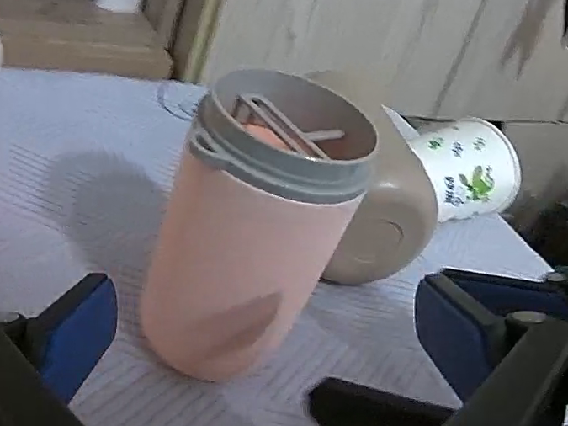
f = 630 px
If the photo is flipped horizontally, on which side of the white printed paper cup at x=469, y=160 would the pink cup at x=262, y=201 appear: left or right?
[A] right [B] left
[A] right
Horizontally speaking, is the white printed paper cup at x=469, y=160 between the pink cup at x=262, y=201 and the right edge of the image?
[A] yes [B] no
[A] yes
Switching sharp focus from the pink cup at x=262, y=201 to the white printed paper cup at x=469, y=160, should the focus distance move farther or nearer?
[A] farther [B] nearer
[A] farther
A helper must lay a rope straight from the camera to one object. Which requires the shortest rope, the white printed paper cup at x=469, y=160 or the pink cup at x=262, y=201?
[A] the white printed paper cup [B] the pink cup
[B] the pink cup
